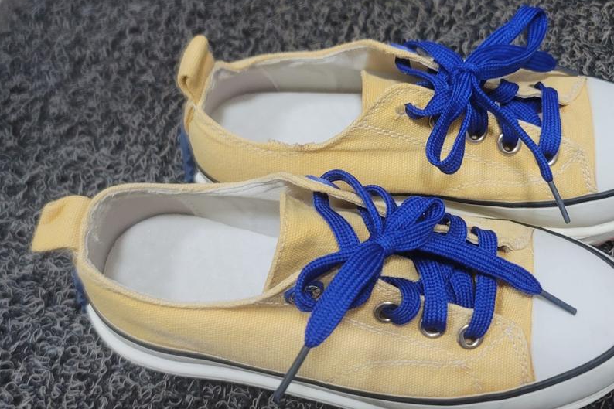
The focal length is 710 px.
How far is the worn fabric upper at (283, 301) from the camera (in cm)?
29.6
